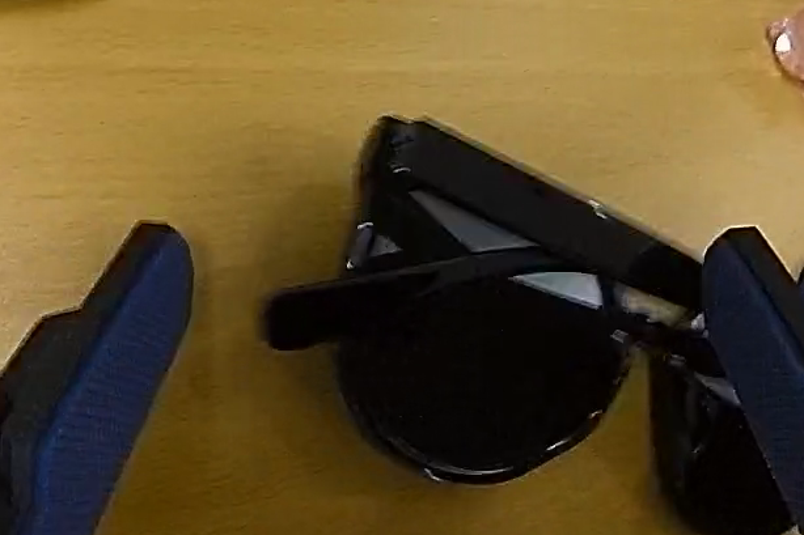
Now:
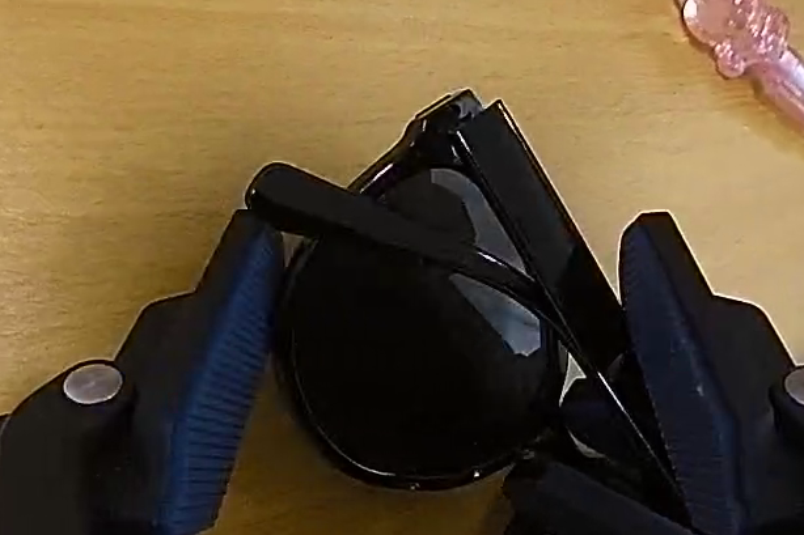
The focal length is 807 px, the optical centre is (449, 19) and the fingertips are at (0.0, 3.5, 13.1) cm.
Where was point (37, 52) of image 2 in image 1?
[145, 119]
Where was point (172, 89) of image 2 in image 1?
[289, 151]
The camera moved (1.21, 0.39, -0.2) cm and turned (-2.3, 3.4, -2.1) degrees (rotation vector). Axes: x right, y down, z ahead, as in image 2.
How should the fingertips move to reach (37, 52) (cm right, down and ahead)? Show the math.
Match in image 1: (145, 119)
Lens distortion: too large to triangulate
Estimated depth ≈ 12.5 cm
Right of the camera ≈ -7.0 cm
Down from the camera ≈ 0.6 cm
Offset = (right, down, depth) − fingertips = (-7.0, 0.6, 12.5) − (0.0, 3.5, 13.1) = (-7.0, -2.9, -0.6) cm
If I closed now, would that point be between the fingertips? no
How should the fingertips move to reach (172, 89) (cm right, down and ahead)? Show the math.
Match in image 1: (289, 151)
Lens distortion: too large to triangulate
Estimated depth ≈ 13.5 cm
Right of the camera ≈ -4.9 cm
Down from the camera ≈ 1.2 cm
Offset = (right, down, depth) − fingertips = (-4.9, 1.2, 13.5) − (0.0, 3.5, 13.1) = (-4.9, -2.3, 0.4) cm
If I closed now, would that point be between the fingertips? no
